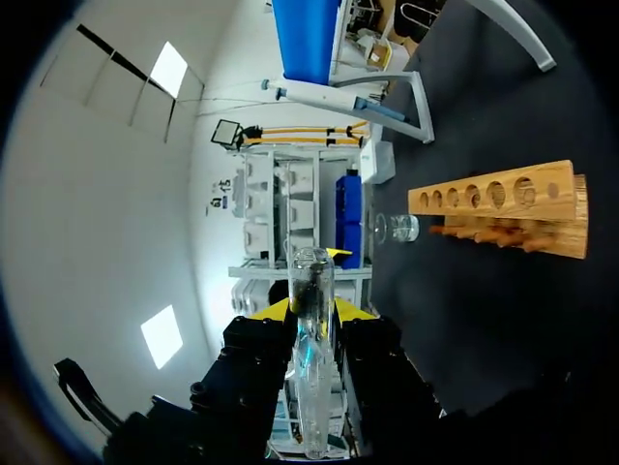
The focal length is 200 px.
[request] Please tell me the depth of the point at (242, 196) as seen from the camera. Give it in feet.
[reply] 7.7 ft
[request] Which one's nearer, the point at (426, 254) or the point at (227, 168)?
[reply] The point at (426, 254)
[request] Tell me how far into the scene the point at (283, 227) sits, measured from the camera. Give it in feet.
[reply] 7.5 ft
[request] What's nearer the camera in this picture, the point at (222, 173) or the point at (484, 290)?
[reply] The point at (484, 290)
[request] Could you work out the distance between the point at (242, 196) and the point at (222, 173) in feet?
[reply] 1.3 ft
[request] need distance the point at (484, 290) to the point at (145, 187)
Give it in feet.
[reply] 7.8 ft
